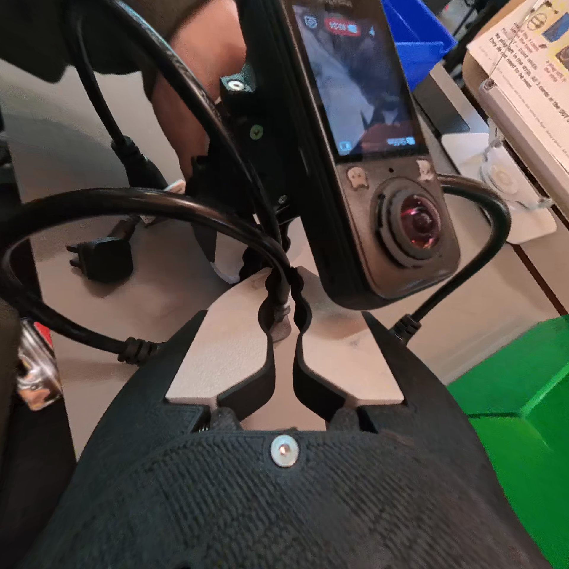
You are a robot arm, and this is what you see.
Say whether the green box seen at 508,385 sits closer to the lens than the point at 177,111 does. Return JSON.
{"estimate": false}
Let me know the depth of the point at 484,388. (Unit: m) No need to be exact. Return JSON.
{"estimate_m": 0.21}
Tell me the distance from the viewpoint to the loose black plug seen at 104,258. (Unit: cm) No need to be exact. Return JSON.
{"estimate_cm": 19}
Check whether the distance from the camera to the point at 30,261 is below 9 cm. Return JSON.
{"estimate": false}
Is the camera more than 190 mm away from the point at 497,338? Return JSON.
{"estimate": true}
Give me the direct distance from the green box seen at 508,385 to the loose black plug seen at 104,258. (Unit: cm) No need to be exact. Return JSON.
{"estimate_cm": 34}
